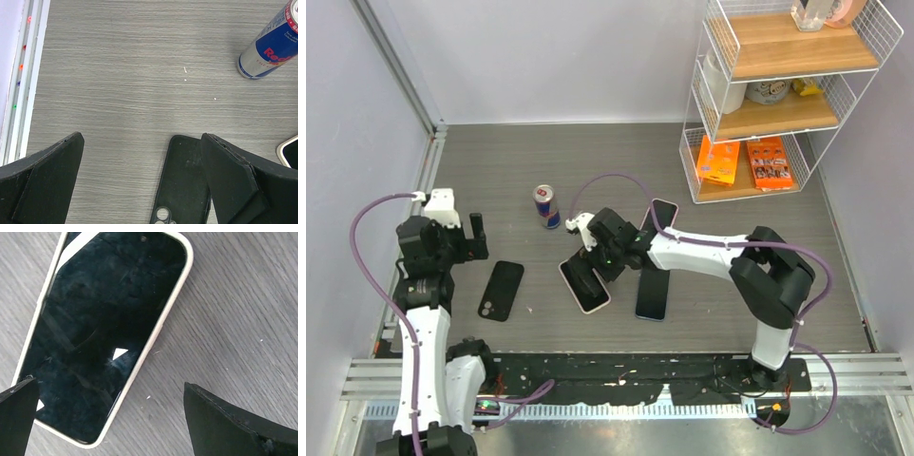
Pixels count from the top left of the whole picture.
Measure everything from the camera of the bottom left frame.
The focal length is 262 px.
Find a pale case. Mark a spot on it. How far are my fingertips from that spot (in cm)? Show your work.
Where the fingertips would meet: pixel (109, 387), depth ≈ 14.9 cm
Pale case: pixel (105, 328), depth ≈ 16.1 cm
Forward = object depth − fingertip depth = 16.1 − 14.9 = 1.2 cm
Right of the fingertips ≈ -0.3 cm
Down from the fingertips ≈ -3.5 cm
Total distance = √(forward² + right² + down²) = √(1.2² + (-0.3)² + (-3.5)²) = 3.7 cm
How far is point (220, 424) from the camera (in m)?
0.10
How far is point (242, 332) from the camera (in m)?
0.16
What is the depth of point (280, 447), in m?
0.06
